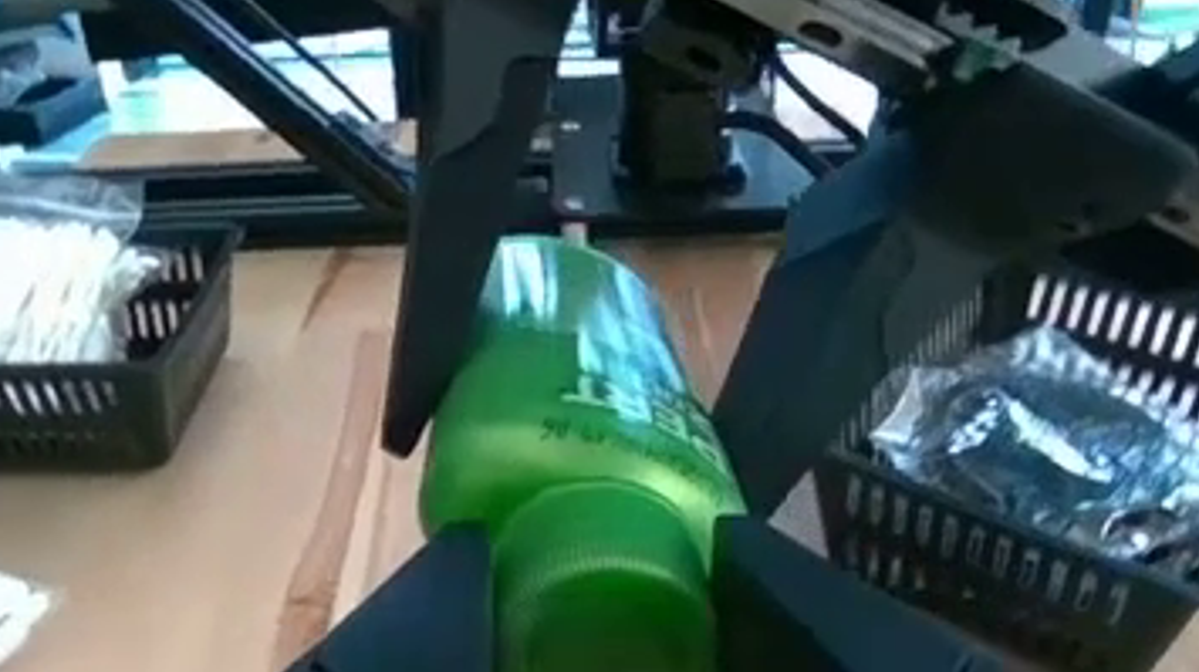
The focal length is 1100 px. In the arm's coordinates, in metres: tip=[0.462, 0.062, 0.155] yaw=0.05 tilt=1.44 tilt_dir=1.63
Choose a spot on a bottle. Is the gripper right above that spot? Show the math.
Bottle: at (575, 450)
Where the gripper would land: (620, 555)
Offset right in the picture ≈ -0.004 m
Offset up in the picture ≈ 0.009 m
Picture right, in the arm's axes = (cos(yaw), sin(yaw)) = (cos(0.05), sin(0.05)) = (0.999, 0.050)
Picture up, in the arm's axes = (-sin(yaw), cos(yaw)) = (-0.050, 0.999)
Move = offset right · picture right + offset up · picture up = -0.004 · (0.999, 0.050) + 0.009 · (-0.050, 0.999) = (-0.004, 0.009) m
New position = tip + move = (0.462, 0.062) + (-0.004, 0.009) = (0.458, 0.071) m
Length of the move = √((-0.004)² + 0.009²) = 0.010 m
Lined up (within 0.02 m)? 0.010 < 0.02, so yes
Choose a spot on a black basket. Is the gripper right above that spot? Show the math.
Black basket: at (5, 417)
Where the gripper would land: (620, 555)
Offset right in the picture ≈ -0.195 m
Offset up in the picture ≈ 0.237 m
Picture right, in the arm's axes = (cos(yaw), sin(yaw)) = (cos(0.05), sin(0.05)) = (0.999, 0.050)
Picture up, in the arm's axes = (-sin(yaw), cos(yaw)) = (-0.050, 0.999)
Move = offset right · picture right + offset up · picture up = -0.195 · (0.999, 0.050) + 0.237 · (-0.050, 0.999) = (-0.207, 0.227) m
New position = tip + move = (0.462, 0.062) + (-0.207, 0.227) = (0.255, 0.289) m
Length of the move = √((-0.207)² + 0.227²) = 0.307 m
Lined up (within 0.02 m)? 0.307 ≥ 0.02, so no
